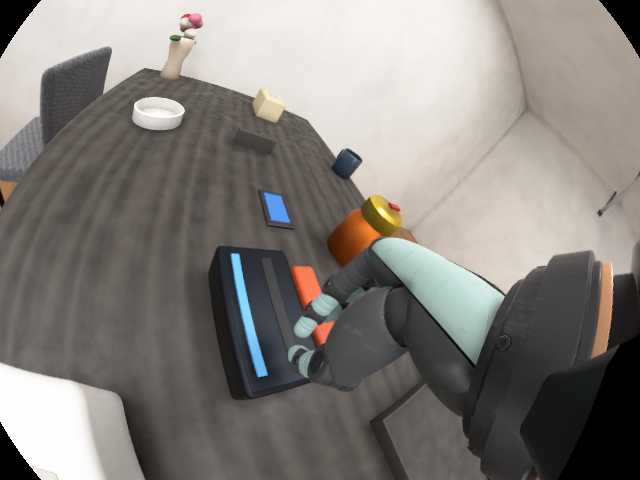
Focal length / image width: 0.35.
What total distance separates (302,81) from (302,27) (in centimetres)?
36.2

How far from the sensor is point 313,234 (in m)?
0.492

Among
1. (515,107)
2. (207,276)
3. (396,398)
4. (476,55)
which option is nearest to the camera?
(207,276)

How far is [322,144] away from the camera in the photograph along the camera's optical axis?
39.61 inches

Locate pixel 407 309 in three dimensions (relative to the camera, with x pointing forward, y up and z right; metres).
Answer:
(0.066, -0.023, 0.029)

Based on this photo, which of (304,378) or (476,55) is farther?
(476,55)

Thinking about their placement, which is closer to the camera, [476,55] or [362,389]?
[362,389]

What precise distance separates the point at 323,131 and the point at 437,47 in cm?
118.0

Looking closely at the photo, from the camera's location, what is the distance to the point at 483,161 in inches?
94.70

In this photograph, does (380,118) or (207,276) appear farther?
(380,118)

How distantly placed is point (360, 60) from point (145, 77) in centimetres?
124.0

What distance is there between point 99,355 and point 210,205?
0.307 meters

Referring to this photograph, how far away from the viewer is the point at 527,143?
1845 mm

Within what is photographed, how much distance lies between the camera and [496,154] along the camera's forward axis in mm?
2240

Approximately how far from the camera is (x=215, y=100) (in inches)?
27.62

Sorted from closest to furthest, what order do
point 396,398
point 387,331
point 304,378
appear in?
1. point 387,331
2. point 304,378
3. point 396,398

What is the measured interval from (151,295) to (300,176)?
0.522 meters

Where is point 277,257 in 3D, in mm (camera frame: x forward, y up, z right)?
(290, -23, -56)

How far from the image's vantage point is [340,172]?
0.810 metres

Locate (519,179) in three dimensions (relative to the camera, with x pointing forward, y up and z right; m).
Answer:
(1.994, 0.792, 2.612)

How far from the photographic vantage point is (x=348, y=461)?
0.196 m

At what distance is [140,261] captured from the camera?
23.0 centimetres

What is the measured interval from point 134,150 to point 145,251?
26.5 cm
